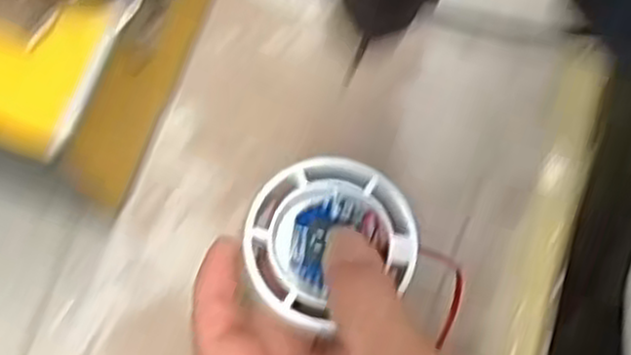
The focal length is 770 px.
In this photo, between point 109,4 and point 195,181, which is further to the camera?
point 195,181

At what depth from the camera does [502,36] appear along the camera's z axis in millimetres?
313

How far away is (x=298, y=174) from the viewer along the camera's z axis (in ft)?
0.803

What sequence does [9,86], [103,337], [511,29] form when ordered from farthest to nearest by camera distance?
[511,29] > [103,337] > [9,86]

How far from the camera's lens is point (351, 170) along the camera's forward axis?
9.73 inches

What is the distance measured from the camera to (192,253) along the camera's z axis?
0.959ft

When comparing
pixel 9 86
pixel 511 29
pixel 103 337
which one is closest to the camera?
pixel 9 86

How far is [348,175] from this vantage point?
24.7cm

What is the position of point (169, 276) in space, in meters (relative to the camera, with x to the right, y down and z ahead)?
(-0.055, 0.037, 0.289)

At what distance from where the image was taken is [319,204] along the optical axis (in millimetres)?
246

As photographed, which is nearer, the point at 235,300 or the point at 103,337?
the point at 235,300

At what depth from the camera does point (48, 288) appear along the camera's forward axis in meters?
0.289

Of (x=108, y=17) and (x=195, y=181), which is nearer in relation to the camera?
(x=108, y=17)

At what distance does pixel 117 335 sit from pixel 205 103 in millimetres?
98

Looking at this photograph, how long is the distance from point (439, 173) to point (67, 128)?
0.146 m

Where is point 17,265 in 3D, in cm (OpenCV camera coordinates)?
(-11.4, 3.4, 29.3)

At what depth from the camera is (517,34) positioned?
0.312 m

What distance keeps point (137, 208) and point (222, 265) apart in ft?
0.203

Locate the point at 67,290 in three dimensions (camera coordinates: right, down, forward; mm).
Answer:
(-93, 42, 289)

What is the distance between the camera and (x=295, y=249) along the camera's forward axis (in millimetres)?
240

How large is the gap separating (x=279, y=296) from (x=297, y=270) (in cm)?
1.1

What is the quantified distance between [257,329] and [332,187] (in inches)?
2.01

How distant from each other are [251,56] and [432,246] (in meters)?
0.107
